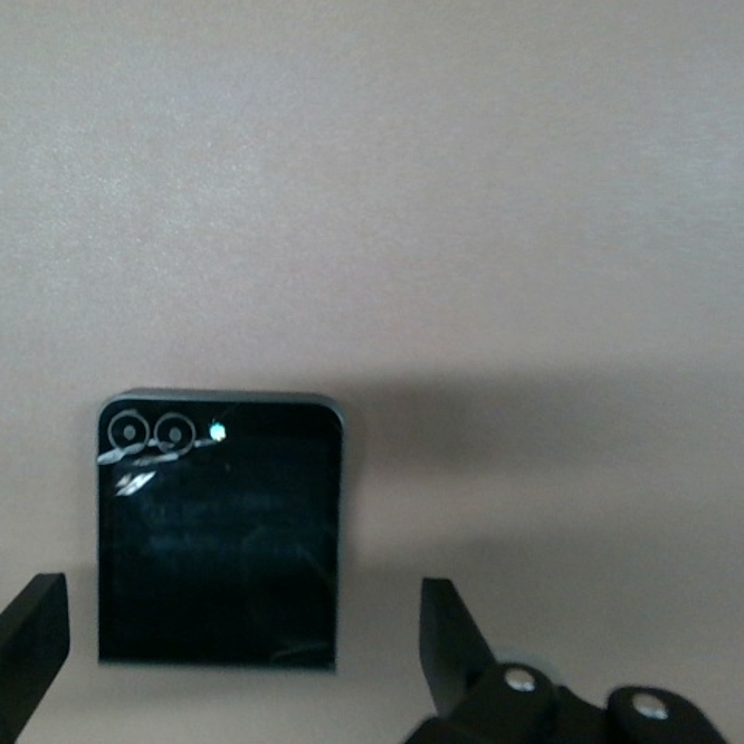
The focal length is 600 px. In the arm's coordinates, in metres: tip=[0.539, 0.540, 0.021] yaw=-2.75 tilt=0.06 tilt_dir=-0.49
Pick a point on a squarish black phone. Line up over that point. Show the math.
Squarish black phone: at (220, 529)
Where the gripper would land: (255, 568)
Offset right in the picture ≈ -0.010 m
Offset up in the picture ≈ 0.013 m
Picture right, in the arm's axes = (cos(yaw), sin(yaw)) = (cos(-2.75), sin(-2.75)) = (-0.924, -0.382)
Picture up, in the arm's axes = (-sin(yaw), cos(yaw)) = (0.382, -0.924)
Move = offset right · picture right + offset up · picture up = -0.010 · (-0.924, -0.382) + 0.013 · (0.382, -0.924) = (0.014, -0.008) m
Goal = tip + move = (0.539, 0.540) + (0.014, -0.008) = (0.553, 0.532) m
Length of the move = √(0.014² + (-0.008)²) = 0.016 m
Already lined up (within 0.02 m)? 0.016 < 0.02, so yes
